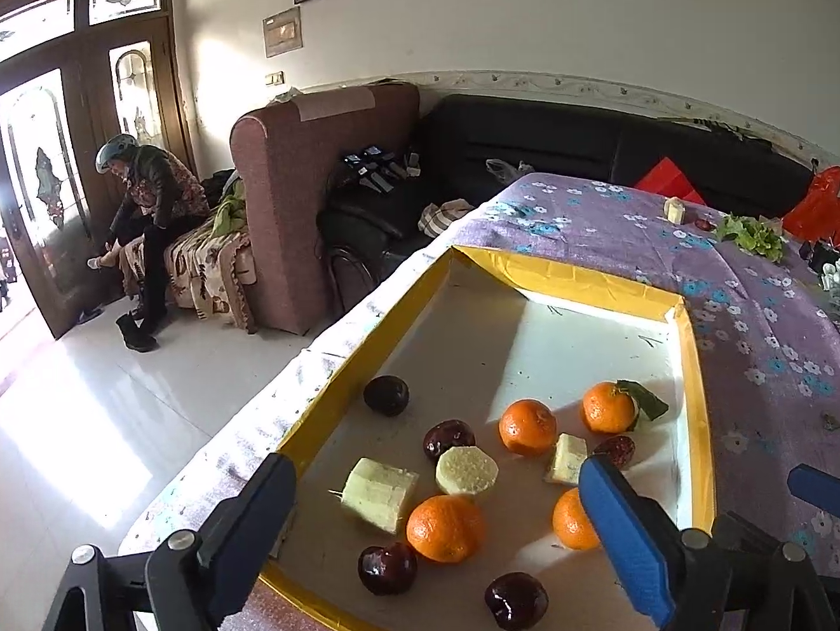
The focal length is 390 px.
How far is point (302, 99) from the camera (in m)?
1.063
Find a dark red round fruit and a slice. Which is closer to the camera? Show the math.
Dark red round fruit: at (449, 433), depth ≈ 21.7 cm
Slice: at (379, 491), depth ≈ 18.1 cm
Compare the depths: 18.1 < 21.7
Closer: slice
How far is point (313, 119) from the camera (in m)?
1.110
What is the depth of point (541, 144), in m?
1.375
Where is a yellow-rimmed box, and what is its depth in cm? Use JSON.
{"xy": [488, 330], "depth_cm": 32.7}
